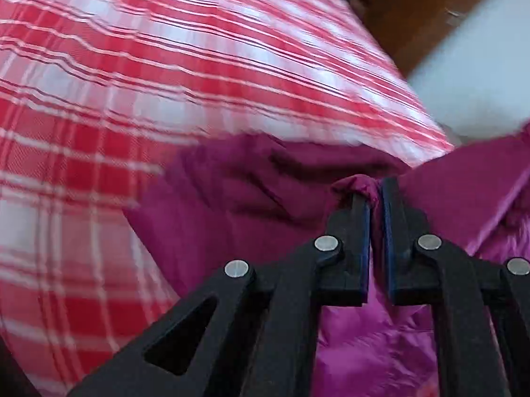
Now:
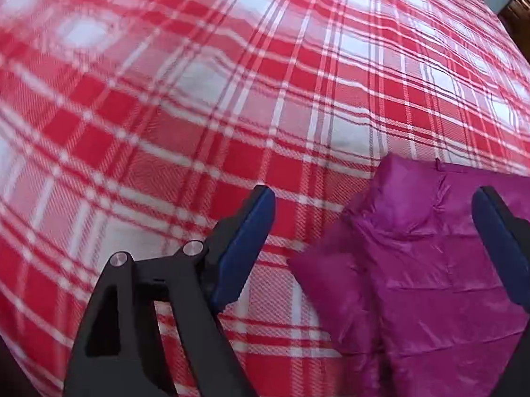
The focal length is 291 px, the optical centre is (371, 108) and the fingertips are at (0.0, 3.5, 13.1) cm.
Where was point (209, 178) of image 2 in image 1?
[62, 156]
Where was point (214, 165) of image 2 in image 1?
[66, 145]
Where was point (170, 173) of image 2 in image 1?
[36, 156]
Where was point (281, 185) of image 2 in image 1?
[115, 155]
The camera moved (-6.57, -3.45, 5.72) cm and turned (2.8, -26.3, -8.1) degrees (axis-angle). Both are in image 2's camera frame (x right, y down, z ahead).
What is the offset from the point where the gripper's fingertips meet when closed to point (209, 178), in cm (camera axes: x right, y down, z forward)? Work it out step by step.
In image 1: (62, 156)
Lens distortion: too large to triangulate
Estimated depth ≈ 19.4 cm
Right of the camera ≈ -12.5 cm
Down from the camera ≈ 5.4 cm
From the fingertips = (right, down, depth) - fingertips = (-12.5, 5.4, 19.4) - (0.0, 3.5, 13.1) = (-12.5, 1.9, 6.3) cm
Would the fingertips close on that exact spot? no
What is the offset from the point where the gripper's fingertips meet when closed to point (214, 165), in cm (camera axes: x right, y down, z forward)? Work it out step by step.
In image 1: (66, 145)
Lens distortion: too large to triangulate
Estimated depth ≈ 20.4 cm
Right of the camera ≈ -12.4 cm
Down from the camera ≈ 4.6 cm
From the fingertips = (right, down, depth) - fingertips = (-12.4, 4.6, 20.4) - (0.0, 3.5, 13.1) = (-12.4, 1.1, 7.3) cm
Would the fingertips close on that exact spot? no
